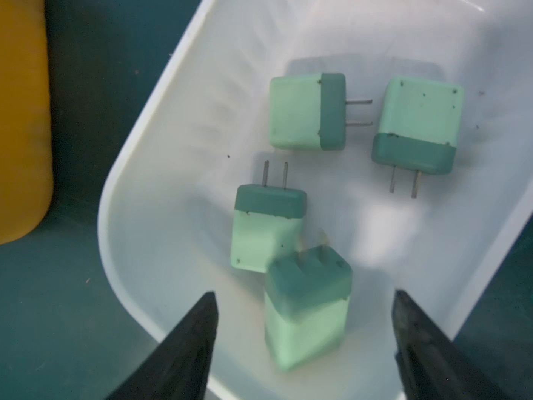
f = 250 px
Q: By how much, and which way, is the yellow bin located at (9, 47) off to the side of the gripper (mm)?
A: 214 millimetres to the left
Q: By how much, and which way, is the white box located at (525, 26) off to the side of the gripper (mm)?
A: 116 millimetres to the right
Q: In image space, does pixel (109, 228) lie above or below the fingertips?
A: above
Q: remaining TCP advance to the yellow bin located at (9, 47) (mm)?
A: 134 millimetres
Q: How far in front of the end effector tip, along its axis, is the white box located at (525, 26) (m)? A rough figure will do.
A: 0.09 metres
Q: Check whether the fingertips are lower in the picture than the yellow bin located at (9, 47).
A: yes
